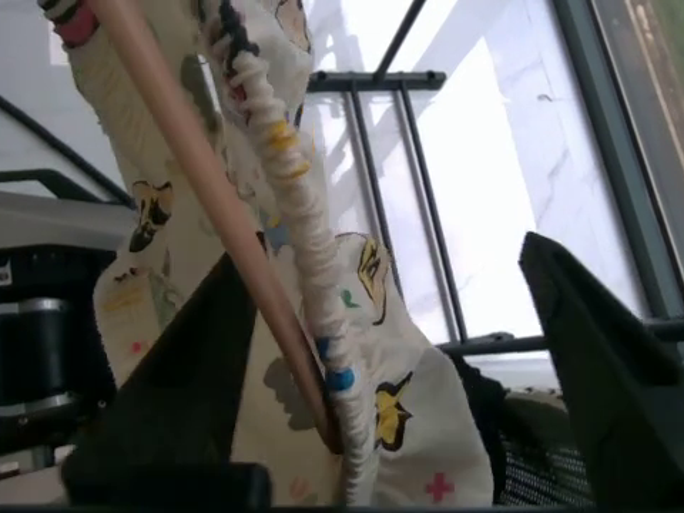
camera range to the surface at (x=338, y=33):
120.3cm
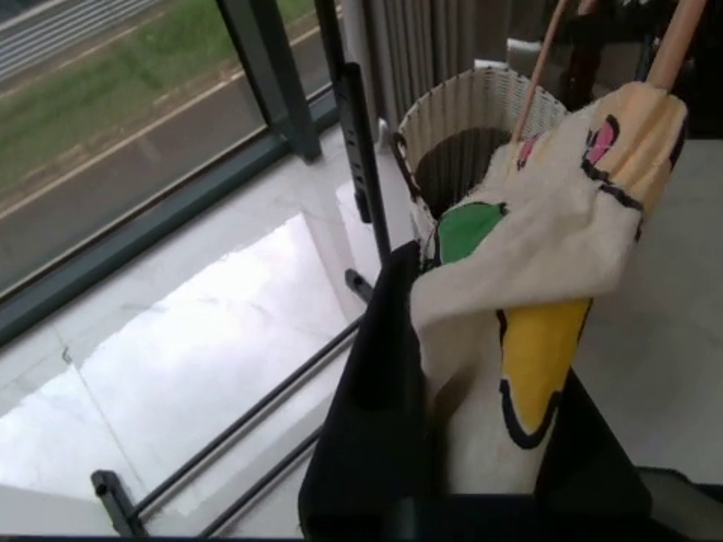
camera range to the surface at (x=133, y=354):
120.0cm
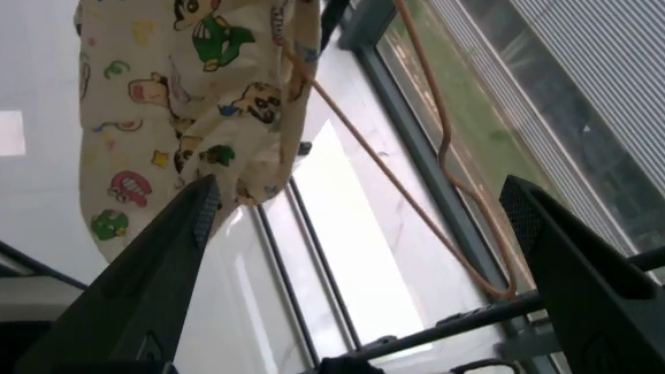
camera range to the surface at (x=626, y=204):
101.4cm
